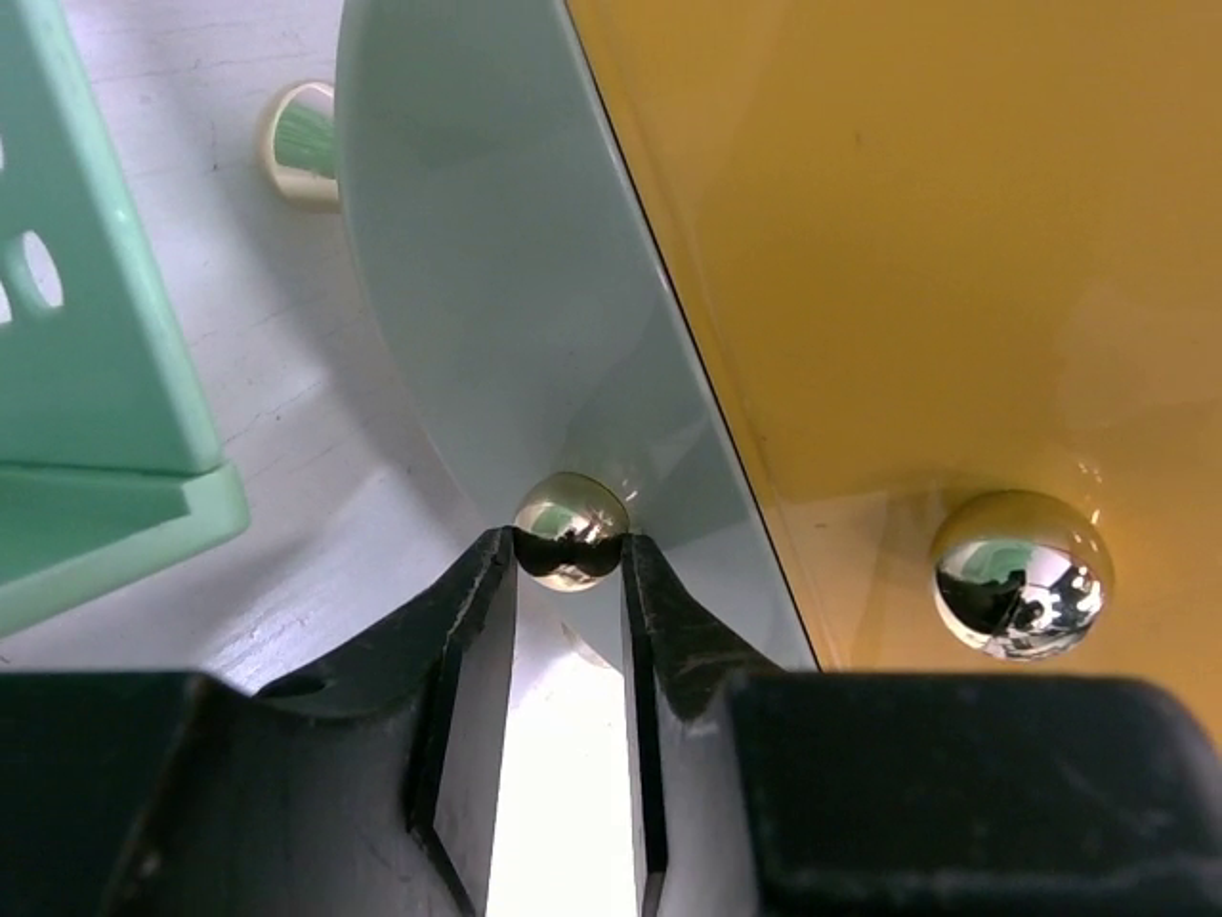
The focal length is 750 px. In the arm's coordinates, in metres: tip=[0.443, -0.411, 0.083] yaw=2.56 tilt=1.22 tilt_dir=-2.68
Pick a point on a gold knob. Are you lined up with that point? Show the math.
Gold knob: pixel (1020, 562)
Spot straight below the gripper: (569, 549)
Gap right in the picture ≈ -0.006 m, after correcting for the viewing angle (in raw pixels, the point is right of the landing spot)
Gap up in the picture ≈ 0.001 m
Picture right, in the arm's axes = (cos(yaw), sin(yaw)) = (cos(2.56), sin(2.56)) = (-0.836, 0.549)
Picture up, in the arm's axes = (-sin(yaw), cos(yaw)) = (-0.549, -0.836)
Move = gap right × picture right + gap up × picture up = -0.006 × (-0.836, 0.549) + 0.001 × (-0.549, -0.836) = (0.004, -0.004) m
New position = tip + move = (0.443, -0.411) + (0.004, -0.004) = (0.447, -0.415) m
Length of the move = √(0.004² + (-0.004)²) = 0.006 m
Lined up (within 0.02 m)? 0.006 < 0.02, so yes
